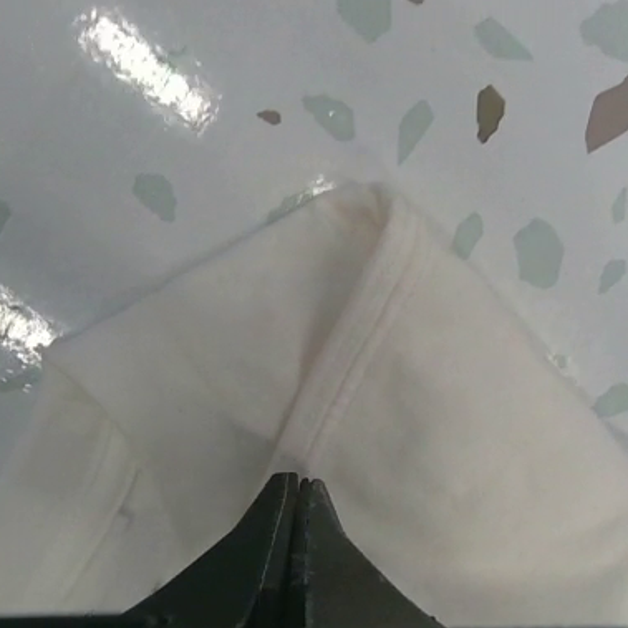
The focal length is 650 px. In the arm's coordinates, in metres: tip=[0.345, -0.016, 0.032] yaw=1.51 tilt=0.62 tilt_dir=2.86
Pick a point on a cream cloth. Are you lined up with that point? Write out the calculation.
Cream cloth: pixel (335, 350)
Spot straight below the gripper: (292, 471)
Gap right in the image ~ 0.010 m
Gap up in the image ~ 0.031 m
Image right, in the arm's axes = (cos(yaw), sin(yaw)) = (cos(1.51), sin(1.51)) = (0.061, 0.998)
Image up, in the arm's axes = (-sin(yaw), cos(yaw)) = (-0.998, 0.061)
Move = gap right * image right + gap up * image up = 0.010 * (0.061, 0.998) + 0.031 * (-0.998, 0.061) = (-0.030, 0.012) m
Goal = tip + move = (0.345, -0.016) + (-0.030, 0.012) = (0.315, -0.004) m
Length of the move = sqrt((-0.030)**2 + 0.012**2) = 0.032 m
Lined up (within 0.02 m)? 0.032 >= 0.02, so no
